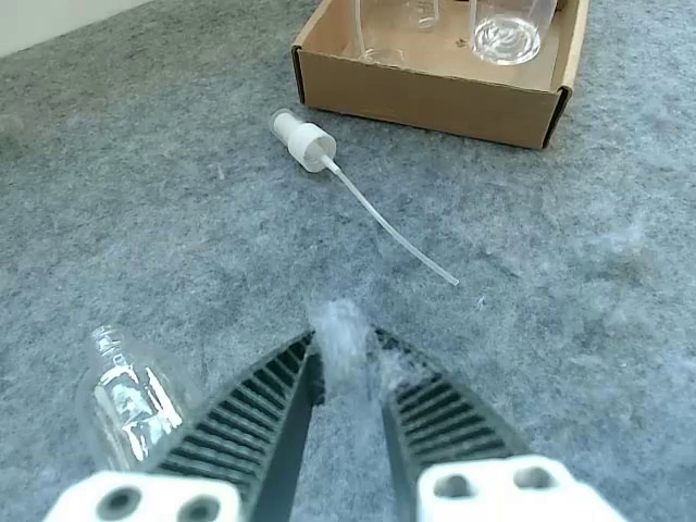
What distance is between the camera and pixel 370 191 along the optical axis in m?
0.271

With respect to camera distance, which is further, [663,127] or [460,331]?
[663,127]

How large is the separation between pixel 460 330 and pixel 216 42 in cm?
28.8

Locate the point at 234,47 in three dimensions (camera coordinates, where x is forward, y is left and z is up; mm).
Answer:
(365, 84, 157)

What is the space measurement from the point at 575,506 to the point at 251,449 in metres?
0.055

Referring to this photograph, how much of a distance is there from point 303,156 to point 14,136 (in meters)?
0.205

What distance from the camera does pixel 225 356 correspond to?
0.221 m

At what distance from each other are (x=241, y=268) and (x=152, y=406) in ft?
0.251

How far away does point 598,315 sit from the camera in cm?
21.8

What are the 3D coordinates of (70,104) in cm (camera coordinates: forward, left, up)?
(34.0, 19.2, 10.7)

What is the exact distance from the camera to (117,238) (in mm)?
266

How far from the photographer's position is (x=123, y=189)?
0.288 meters

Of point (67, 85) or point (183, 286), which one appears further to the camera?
point (67, 85)

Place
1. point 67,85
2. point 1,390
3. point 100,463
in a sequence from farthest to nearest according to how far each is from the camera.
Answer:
point 67,85
point 1,390
point 100,463

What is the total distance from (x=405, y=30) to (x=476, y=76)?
71 millimetres

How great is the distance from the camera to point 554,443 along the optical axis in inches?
7.44

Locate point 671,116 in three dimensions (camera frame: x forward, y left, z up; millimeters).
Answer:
(286, -188, 83)

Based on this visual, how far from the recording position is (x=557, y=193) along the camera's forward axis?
0.853ft

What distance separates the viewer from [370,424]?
0.651 ft

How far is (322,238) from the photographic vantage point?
0.255 m

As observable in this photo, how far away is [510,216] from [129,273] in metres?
0.197

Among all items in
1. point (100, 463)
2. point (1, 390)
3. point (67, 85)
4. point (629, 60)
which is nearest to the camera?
point (100, 463)

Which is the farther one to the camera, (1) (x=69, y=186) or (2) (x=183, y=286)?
(1) (x=69, y=186)
